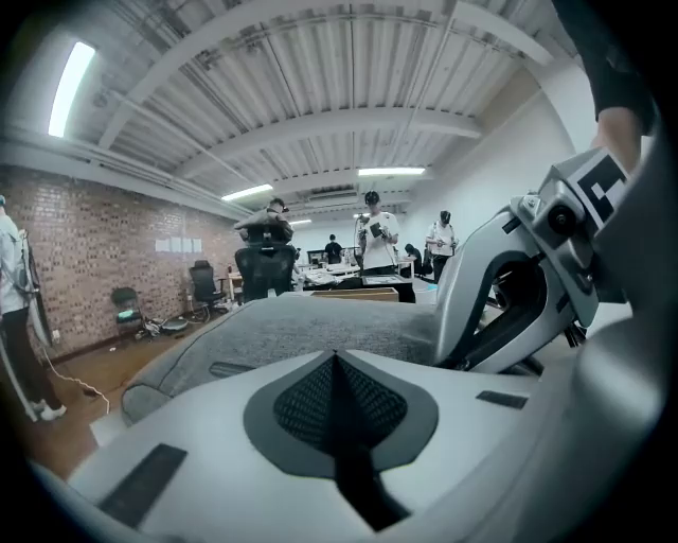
The estimated depth of point x=262, y=285 from the camera is 129 centimetres.
Of point x=297, y=147 and point x=291, y=134, nearest the camera position is point x=291, y=134.
Going straight from point x=212, y=313 to point x=291, y=134 covers 345 centimetres.
Of point x=316, y=283 and point x=191, y=244, nearest the camera position is point x=316, y=283.
Point x=406, y=155 has a depth from the camera of 300 centimetres.
Point x=212, y=313 appears at a camera distance of 266 centimetres.
From point x=191, y=244 to point x=297, y=147 it is 300 centimetres.
